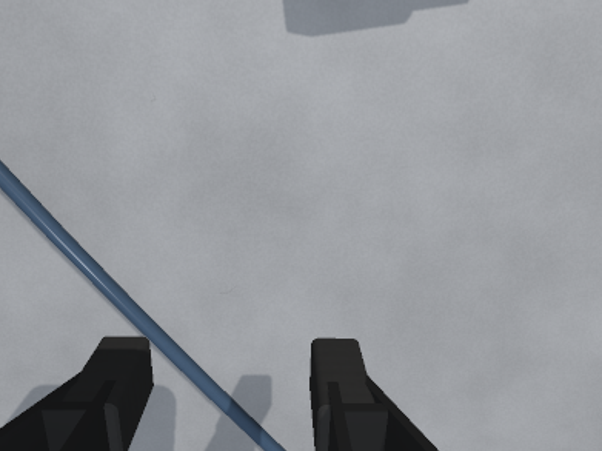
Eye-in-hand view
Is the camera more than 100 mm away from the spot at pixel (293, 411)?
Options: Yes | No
Yes
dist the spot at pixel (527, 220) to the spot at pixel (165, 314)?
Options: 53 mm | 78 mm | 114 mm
114 mm
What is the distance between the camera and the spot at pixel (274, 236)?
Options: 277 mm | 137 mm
137 mm
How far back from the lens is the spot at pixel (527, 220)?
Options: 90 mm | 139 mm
139 mm
